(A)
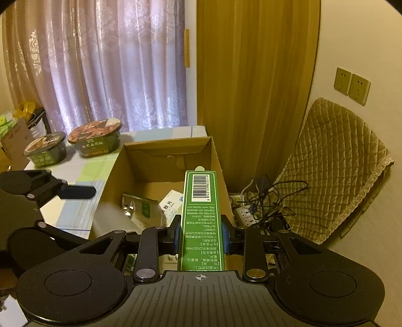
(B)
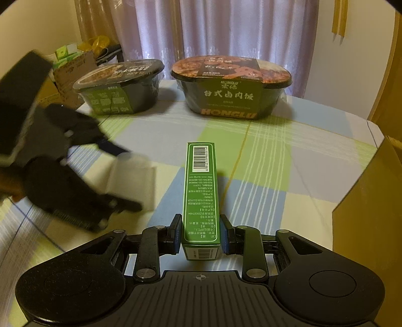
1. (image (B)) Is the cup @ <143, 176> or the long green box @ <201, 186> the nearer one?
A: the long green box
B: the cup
A: the long green box
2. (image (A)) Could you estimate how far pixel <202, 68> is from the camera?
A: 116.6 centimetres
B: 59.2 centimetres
B: 59.2 centimetres
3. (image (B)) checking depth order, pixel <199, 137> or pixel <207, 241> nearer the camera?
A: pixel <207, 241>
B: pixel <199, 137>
A: pixel <207, 241>
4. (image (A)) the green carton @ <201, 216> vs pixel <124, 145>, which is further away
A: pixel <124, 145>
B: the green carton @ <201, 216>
A: pixel <124, 145>
